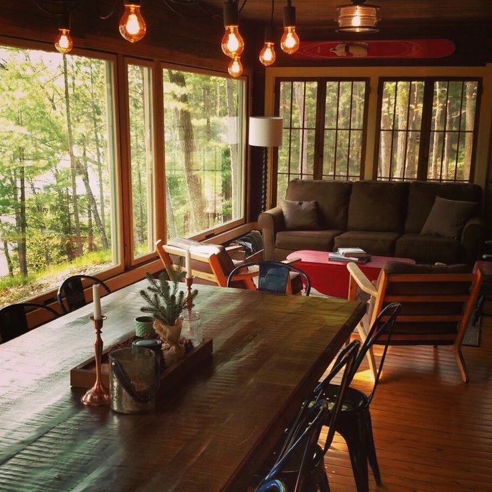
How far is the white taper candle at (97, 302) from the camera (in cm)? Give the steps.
Edges: (96, 284), (97, 320)
True size ≈ 12.2 cm
Apparent size = √((97 - 96)² + (320 - 284)²) = 36 px
Focal length ≈ 630 px
Distance from the camera = focal length × true size / apparent size = 630 × 12.2 / 36 = 213.5 cm
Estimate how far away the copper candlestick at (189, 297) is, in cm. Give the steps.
Edges: (189, 276), (190, 313)
True size ≈ 14.8 cm
Apparent size = √((190 - 189)² + (313 - 276)²) = 37 px
Distance from the camera = focal length × true size / apparent size = 630 × 14.8 / 37 = 252.0 cm
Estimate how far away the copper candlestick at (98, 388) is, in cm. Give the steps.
Edges: (95, 318), (95, 406)
True size ≈ 29.3 cm
Apparent size = 406 - 318 = 88 px
Distance from the camera = focal length × true size / apparent size = 630 × 29.3 / 88 = 209.8 cm
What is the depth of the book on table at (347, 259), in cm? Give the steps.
Edges: (328, 256), (370, 260)
True size ≈ 38.9 cm
Apparent size = √((370 - 328)² + (260 - 256)²) = 42 px
Distance from the camera = focal length × true size / apparent size = 630 × 38.9 / 42 = 583.5 cm
